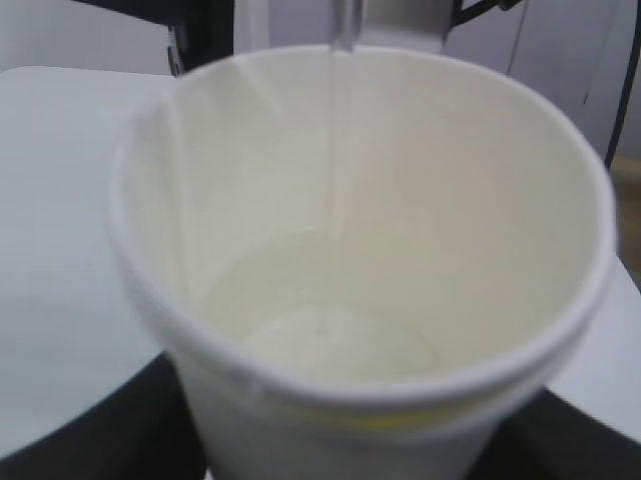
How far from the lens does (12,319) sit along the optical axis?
236mm

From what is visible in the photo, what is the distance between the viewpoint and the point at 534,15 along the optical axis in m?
0.783

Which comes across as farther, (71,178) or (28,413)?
(71,178)

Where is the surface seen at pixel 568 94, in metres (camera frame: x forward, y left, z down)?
(0.850, -0.423, -0.221)

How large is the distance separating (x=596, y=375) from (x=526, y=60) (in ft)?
2.362

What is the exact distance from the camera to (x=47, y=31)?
0.519 metres

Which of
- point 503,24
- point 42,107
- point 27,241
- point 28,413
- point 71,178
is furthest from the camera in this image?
point 503,24

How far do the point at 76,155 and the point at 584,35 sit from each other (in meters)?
0.783

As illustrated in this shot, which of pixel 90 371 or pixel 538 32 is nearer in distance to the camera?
pixel 90 371

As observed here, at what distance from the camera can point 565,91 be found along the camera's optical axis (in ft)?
2.781

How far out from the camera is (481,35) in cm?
80.2

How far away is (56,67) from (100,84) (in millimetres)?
76

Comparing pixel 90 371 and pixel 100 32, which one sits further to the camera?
pixel 100 32

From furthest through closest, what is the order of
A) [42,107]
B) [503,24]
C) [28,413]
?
1. [503,24]
2. [42,107]
3. [28,413]

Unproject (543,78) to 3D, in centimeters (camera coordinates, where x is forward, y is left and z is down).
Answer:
(83.7, -37.5, -24.5)

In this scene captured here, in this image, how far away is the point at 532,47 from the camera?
31.91 inches

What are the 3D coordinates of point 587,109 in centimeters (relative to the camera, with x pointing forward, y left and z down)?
(86.3, -46.3, -19.8)

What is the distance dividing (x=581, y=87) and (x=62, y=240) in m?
0.847

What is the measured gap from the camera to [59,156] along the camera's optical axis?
370mm

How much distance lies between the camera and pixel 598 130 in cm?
88.5

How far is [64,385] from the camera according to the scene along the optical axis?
0.678 feet

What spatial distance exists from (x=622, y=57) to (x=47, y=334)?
91.9cm

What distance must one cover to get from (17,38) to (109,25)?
0.095 m
